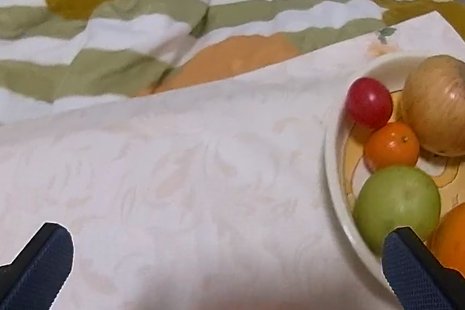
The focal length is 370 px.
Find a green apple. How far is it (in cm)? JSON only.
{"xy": [396, 198], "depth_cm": 17.7}
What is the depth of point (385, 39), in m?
0.312
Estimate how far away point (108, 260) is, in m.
0.201
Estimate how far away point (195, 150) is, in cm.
24.3
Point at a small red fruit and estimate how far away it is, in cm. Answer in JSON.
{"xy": [369, 100], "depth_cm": 21.4}
